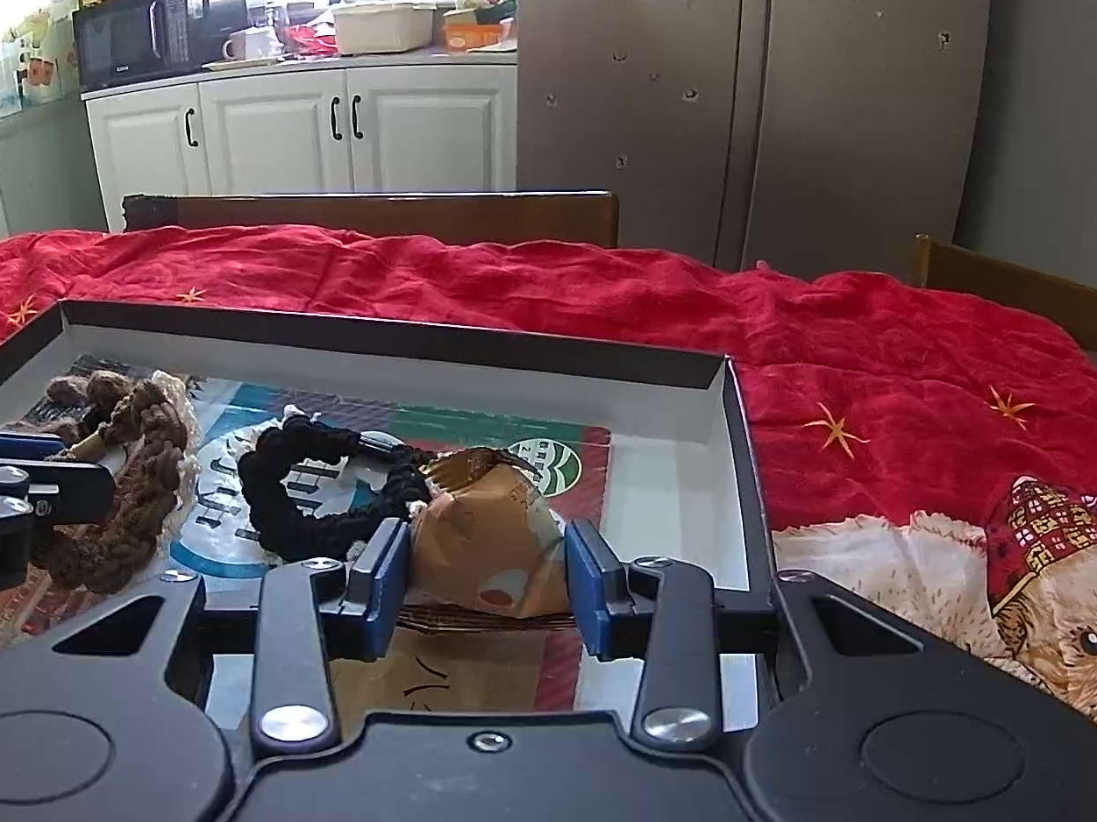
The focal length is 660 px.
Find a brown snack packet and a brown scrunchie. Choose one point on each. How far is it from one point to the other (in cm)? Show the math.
Brown snack packet: pixel (485, 549), depth: about 13.1 cm
Brown scrunchie: pixel (96, 557), depth: about 15.5 cm
Gap in the image plane: about 11.1 cm
Depth gap = 15.5 - 13.1 = 2.4 cm
Straight-line distance = sqrt(gap in the image plane^2 + depth gap^2) = sqrt(11.1^2 + 2.4^2) = 11.4 cm
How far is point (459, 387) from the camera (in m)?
0.253
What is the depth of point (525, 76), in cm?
108.5
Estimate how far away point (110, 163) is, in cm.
170.1
